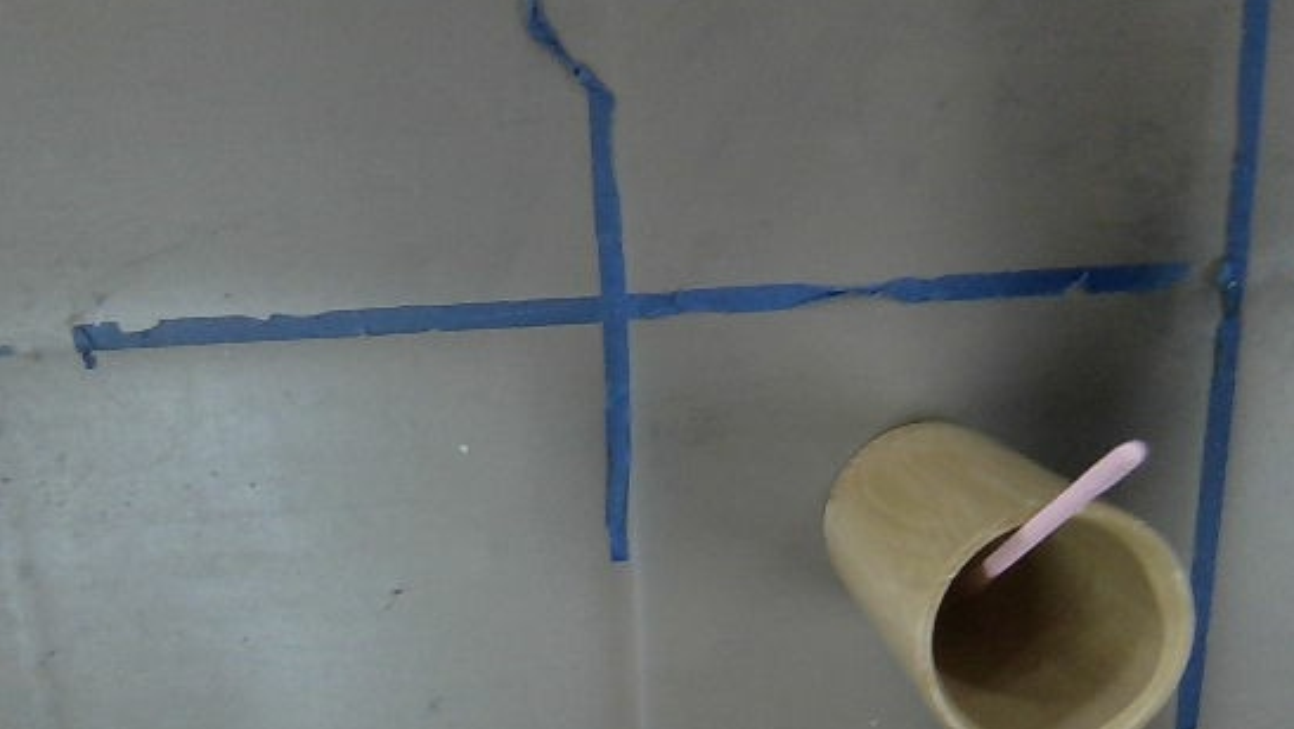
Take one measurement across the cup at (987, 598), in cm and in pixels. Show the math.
True size: about 14.2 cm
Endpoints: (825, 509), (1168, 697)
Apparent size = sqrt((1168 - 825)^2 + (697 - 509)^2) = 391 px
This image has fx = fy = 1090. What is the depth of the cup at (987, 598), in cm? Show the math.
Distance from the camera = focal length * true size / apparent size = 1090 * 14.2 / 391 = 39.6 cm
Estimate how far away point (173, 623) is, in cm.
44.9
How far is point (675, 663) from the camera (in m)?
0.455
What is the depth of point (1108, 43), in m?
0.392
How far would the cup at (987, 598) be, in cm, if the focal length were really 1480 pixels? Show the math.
Distance from the camera = focal length * true size / apparent size = 1480 * 14.2 / 391 = 53.7 cm
